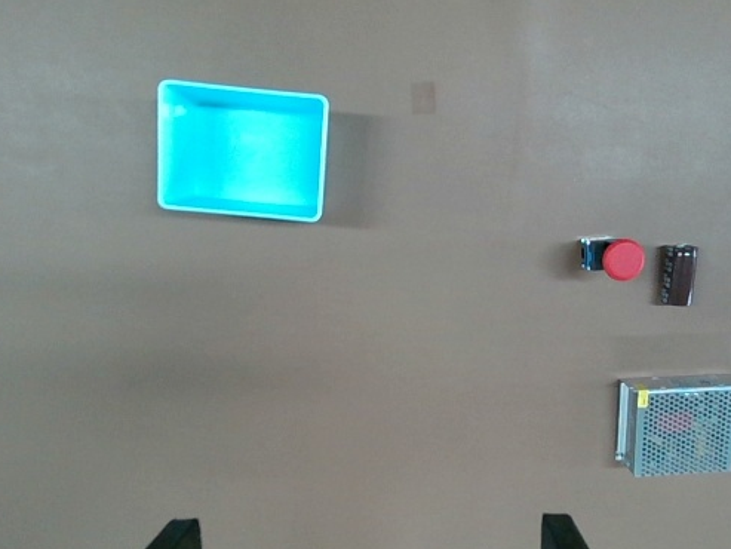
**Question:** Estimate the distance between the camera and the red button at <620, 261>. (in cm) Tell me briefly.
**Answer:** About 50.8 cm from the camera.

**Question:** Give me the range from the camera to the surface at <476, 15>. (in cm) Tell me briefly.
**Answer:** Its depth is about 55.5 cm.

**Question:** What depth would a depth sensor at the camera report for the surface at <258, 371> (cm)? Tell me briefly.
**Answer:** I'd estimate 61.6 cm.

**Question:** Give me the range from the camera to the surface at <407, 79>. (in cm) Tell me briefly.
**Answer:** 56.6 cm.

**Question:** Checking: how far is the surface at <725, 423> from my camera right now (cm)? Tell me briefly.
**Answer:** About 56.7 cm from the camera.

